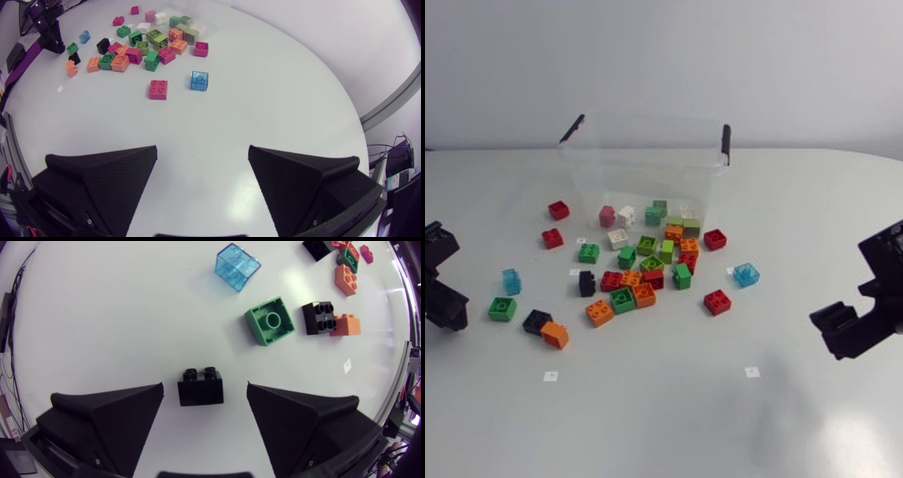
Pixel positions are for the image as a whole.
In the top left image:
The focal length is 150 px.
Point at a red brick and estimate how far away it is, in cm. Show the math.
Pixel: (158, 89)
Opposite edges: (157, 80), (157, 100)
Apparent size = 100 − 80 = 20 px
Physical size ≈ 3.6 cm
Distance = focal length × physical size / apparent size = 150 × 3.6 / 20 = 27.0 cm
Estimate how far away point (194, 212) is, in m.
0.19
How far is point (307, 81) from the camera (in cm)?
38.4
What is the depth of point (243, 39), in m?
0.41
